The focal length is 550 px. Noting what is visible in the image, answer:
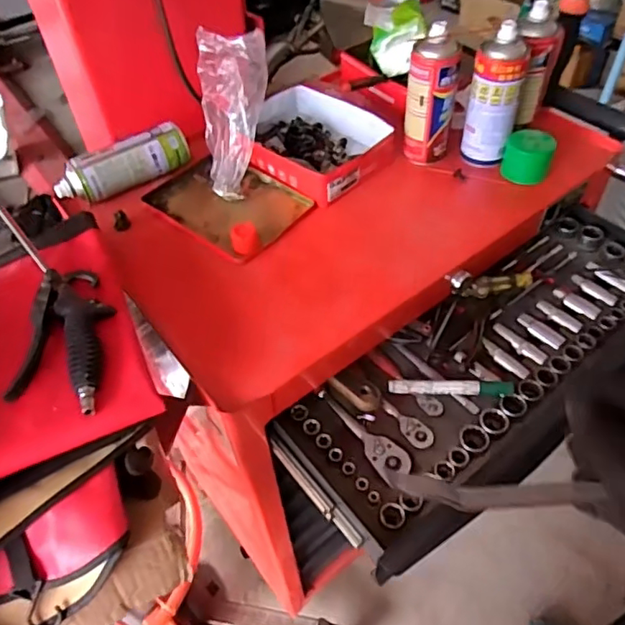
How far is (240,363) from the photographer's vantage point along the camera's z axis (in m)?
0.57

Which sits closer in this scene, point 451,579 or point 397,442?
point 397,442

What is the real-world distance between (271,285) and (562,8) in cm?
59.2

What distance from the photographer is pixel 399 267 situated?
683mm

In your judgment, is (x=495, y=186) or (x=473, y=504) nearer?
(x=473, y=504)

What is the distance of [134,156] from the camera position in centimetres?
76.7

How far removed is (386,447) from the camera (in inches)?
24.34

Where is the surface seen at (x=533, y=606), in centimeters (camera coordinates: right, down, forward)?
(55.4, 73.8, 137.8)

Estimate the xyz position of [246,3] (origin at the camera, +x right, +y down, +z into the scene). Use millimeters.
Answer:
(-111, -515, 917)

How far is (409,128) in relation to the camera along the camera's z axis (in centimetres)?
79.2

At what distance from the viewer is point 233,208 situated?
29.92 inches

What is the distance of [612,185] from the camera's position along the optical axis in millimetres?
1984

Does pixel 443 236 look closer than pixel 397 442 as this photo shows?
No

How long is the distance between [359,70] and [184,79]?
0.30m

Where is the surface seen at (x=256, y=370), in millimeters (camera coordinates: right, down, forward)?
(-59, 60, 571)

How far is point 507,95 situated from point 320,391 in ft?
1.49

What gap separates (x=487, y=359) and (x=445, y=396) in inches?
3.17

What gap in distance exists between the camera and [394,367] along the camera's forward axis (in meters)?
0.69

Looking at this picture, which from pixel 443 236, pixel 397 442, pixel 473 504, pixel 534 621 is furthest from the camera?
pixel 534 621

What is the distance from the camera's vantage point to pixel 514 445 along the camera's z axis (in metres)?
0.60

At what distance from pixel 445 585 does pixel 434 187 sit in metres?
1.04

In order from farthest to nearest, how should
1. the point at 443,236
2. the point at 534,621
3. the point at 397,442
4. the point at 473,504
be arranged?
the point at 534,621, the point at 443,236, the point at 397,442, the point at 473,504

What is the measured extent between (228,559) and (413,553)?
105.6cm
